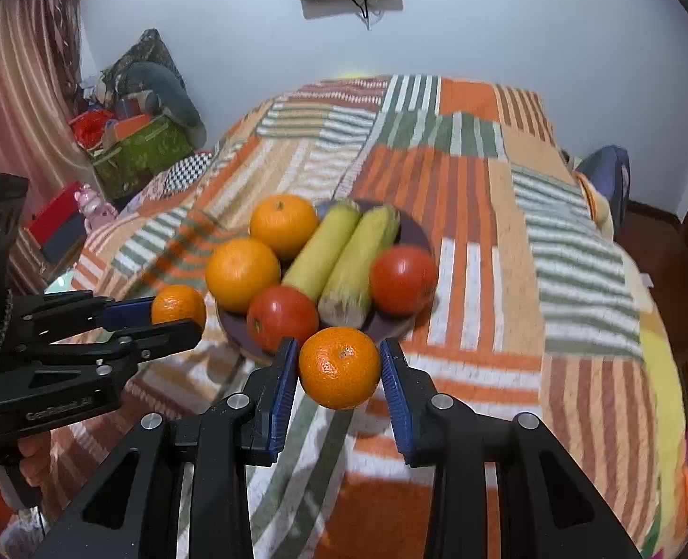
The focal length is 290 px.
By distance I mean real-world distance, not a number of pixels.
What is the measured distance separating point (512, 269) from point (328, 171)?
0.262m

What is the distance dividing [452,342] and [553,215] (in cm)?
21.3

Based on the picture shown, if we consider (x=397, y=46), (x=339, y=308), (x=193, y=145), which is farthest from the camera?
(x=193, y=145)

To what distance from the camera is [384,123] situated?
1.395 ft

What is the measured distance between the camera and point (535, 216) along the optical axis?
0.261 meters

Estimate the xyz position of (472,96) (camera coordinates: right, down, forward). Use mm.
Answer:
(247, -346, 434)

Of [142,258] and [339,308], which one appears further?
[142,258]

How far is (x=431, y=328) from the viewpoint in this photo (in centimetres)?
19.8

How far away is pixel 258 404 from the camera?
0.077m

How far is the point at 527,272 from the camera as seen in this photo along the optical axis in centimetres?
21.5

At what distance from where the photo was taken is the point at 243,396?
3.06 inches

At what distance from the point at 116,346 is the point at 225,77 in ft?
4.995

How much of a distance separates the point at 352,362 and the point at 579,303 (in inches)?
8.33

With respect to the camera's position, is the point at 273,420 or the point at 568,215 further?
the point at 568,215

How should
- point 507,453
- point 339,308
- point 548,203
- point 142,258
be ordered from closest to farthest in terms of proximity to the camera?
point 507,453, point 339,308, point 548,203, point 142,258

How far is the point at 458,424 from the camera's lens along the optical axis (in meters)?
0.066

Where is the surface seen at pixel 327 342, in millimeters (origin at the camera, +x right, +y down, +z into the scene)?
(-6, 24, 108)

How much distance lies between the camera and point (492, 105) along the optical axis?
414mm

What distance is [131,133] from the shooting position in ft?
3.303

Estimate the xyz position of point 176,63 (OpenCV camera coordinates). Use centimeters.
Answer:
(-88.3, -115.0, 103.9)

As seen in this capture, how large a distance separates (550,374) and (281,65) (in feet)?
4.694

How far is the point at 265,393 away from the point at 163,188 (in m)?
1.004
